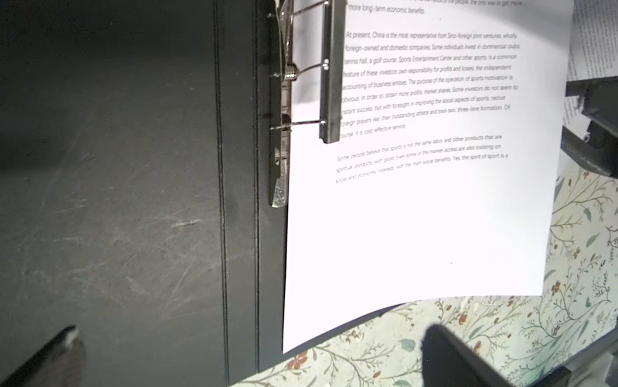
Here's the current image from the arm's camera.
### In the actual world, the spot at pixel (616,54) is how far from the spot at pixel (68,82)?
~18.5 inches.

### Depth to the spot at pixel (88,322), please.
~5.9 inches.

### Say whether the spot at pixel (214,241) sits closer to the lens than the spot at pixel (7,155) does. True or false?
False.

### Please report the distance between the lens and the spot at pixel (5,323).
~5.1 inches.

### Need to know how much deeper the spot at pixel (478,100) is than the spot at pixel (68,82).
~6.0 inches.

